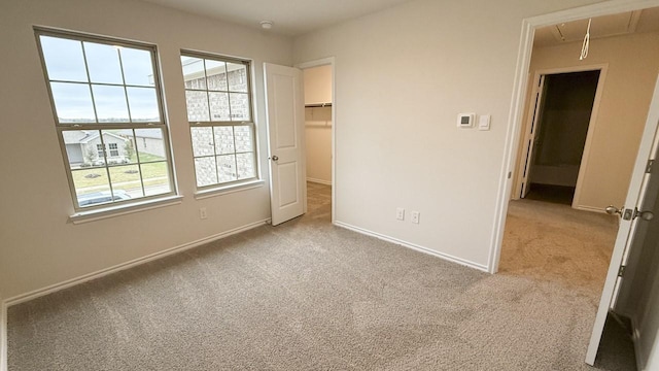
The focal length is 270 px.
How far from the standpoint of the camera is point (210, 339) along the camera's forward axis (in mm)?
1744

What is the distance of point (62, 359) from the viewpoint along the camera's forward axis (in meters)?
1.61

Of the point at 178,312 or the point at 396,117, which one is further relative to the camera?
the point at 396,117

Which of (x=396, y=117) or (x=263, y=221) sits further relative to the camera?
(x=263, y=221)

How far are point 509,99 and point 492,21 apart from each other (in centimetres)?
63

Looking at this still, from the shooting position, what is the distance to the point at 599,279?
2354mm

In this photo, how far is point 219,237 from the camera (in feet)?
10.7

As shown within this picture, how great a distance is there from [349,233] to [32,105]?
3.08m

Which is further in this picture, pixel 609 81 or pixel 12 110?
pixel 609 81

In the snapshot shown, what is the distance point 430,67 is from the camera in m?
2.50

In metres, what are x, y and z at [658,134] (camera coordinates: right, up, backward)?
(1.64, 0.25, -1.35)

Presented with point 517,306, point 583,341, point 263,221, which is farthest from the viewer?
point 263,221

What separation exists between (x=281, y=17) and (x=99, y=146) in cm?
213

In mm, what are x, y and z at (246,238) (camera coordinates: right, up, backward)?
(-1001, -640, -3256)

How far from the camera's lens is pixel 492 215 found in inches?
94.0

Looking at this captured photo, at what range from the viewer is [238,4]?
249 centimetres

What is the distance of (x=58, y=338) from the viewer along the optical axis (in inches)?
69.3

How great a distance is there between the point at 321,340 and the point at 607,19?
14.4 ft

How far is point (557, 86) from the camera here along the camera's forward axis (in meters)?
5.63

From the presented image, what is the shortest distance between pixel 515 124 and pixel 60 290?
157 inches

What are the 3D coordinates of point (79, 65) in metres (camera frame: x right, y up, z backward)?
(-2.06, 0.99, -2.22)

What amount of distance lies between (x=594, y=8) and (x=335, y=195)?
278 cm

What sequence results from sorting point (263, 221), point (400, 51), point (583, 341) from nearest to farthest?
point (583, 341)
point (400, 51)
point (263, 221)
